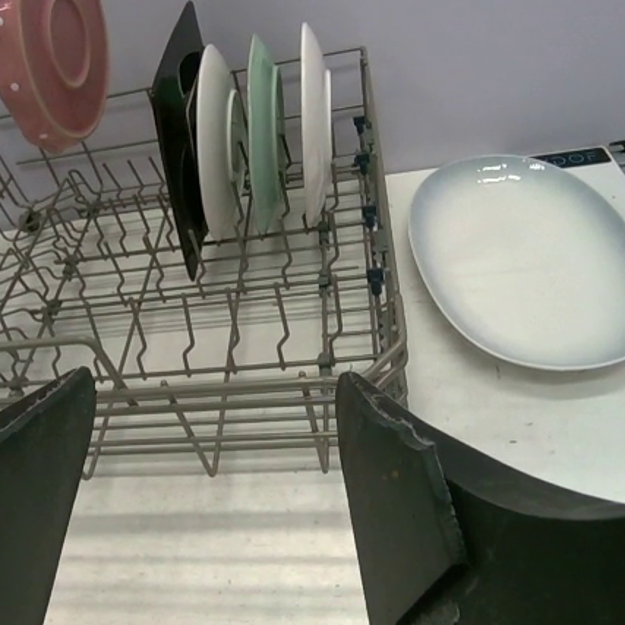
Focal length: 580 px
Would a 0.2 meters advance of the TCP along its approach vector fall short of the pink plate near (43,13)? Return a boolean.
true
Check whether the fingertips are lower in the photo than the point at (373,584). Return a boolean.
False.
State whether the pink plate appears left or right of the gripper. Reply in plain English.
Left, as far as I can tell.
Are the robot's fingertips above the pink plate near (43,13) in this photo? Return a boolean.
False.
